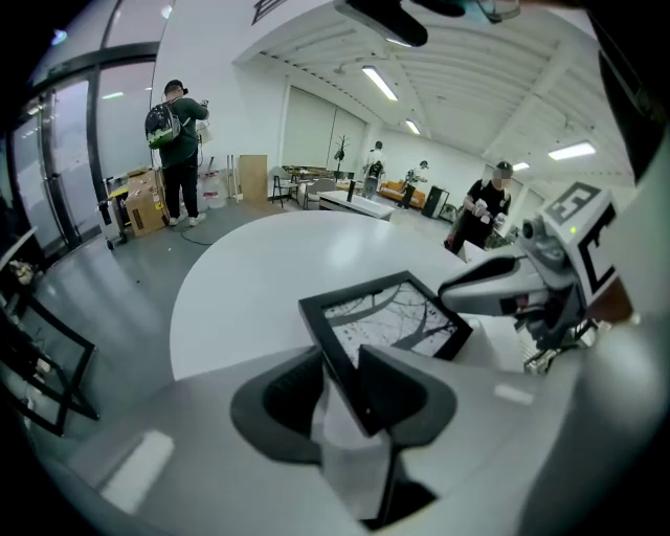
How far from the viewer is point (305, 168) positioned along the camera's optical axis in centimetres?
376.2

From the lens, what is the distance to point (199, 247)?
1.217 metres

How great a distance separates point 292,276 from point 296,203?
3.609 m

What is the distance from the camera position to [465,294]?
0.419 feet

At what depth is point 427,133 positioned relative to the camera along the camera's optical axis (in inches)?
150.59

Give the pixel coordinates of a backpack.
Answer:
(161, 125)

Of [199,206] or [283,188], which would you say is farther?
[283,188]

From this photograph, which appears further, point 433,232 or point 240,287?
point 433,232

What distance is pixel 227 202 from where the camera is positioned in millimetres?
2220

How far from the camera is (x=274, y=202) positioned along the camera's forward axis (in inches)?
128.15

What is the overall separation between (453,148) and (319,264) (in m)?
6.688

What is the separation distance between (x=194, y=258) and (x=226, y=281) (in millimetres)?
1458

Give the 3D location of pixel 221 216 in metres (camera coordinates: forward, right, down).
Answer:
(1.793, -1.579, -0.689)

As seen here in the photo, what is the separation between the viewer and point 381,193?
578.4 centimetres

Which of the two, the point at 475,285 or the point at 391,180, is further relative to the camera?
the point at 391,180

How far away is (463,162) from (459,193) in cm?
107.7

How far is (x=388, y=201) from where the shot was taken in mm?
5333

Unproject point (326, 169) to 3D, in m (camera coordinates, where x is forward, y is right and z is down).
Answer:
(4.385, -0.382, -3.013)
